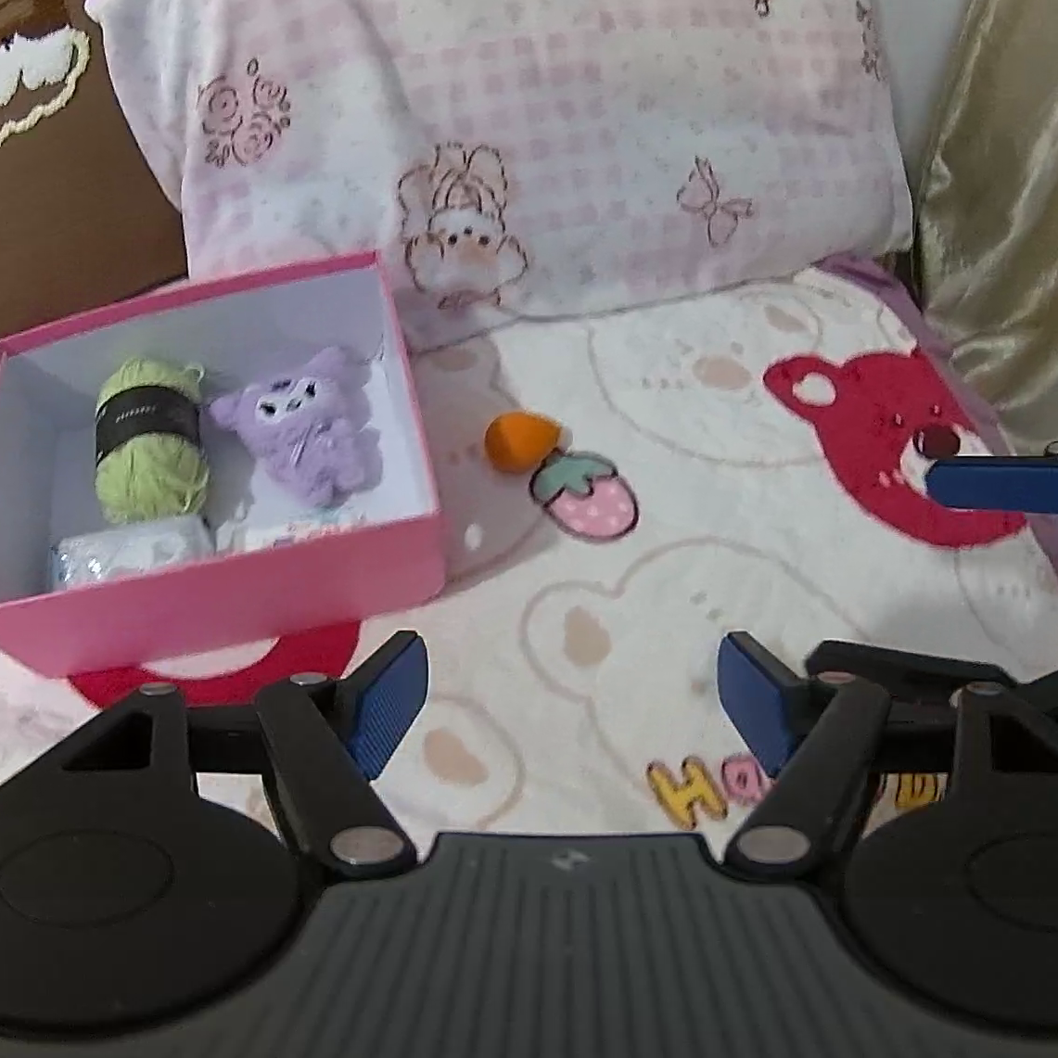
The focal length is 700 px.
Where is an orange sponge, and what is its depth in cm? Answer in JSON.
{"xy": [518, 440], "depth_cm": 45.2}
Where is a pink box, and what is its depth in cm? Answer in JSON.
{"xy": [29, 469], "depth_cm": 38.0}
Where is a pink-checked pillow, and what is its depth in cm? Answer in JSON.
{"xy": [559, 113], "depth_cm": 47.0}
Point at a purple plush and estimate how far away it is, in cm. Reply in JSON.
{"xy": [291, 423], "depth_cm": 42.8}
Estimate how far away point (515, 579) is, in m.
0.43
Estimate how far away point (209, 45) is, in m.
0.36
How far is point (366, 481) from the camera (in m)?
0.45
